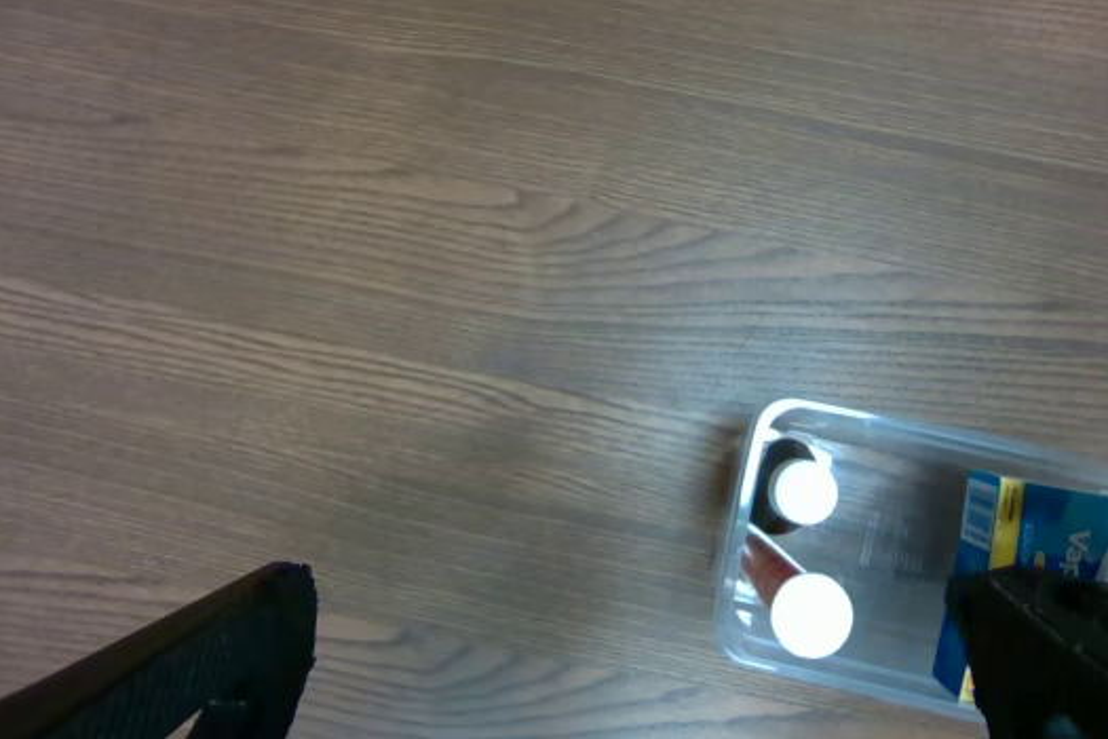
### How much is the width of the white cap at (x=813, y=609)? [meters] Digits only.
0.033

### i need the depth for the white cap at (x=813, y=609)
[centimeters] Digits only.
28.7

